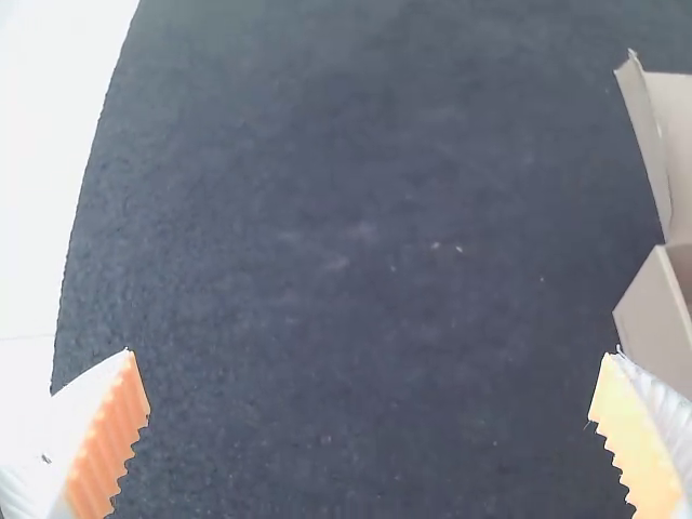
(1) What's the range from the camera to the surface at column 530, row 410, in millimetres? Leave out the unit.
Solution: 357
(2) Measure the straight-line distance from the surface at column 409, row 450 to the box seen at column 657, row 308. Answer in millimetres. Leave out the unit.
Solution: 175
(3) The box seen at column 657, row 308 closer than 490 millimeters to the lens?
Solution: yes
(4) Check which of the surface at column 409, row 450 and the surface at column 195, row 240 is farther from the camera.
Solution: surface at column 195, row 240
(5) Tell me if the surface at column 251, row 431 is beyond 190 millimeters from the camera.
Solution: yes
(6) Which lies at a shorter distance from the camera: the surface at column 49, row 160 or the surface at column 348, row 498?
Solution: surface at column 348, row 498
(7) From the surface at column 195, row 240, how far is the surface at column 530, row 410, in millimetres? Leave out the unit.
Solution: 265
(8) Give me the range from the camera to the surface at column 572, row 254. Answer in millimetres. Leave out the unit.
Solution: 417
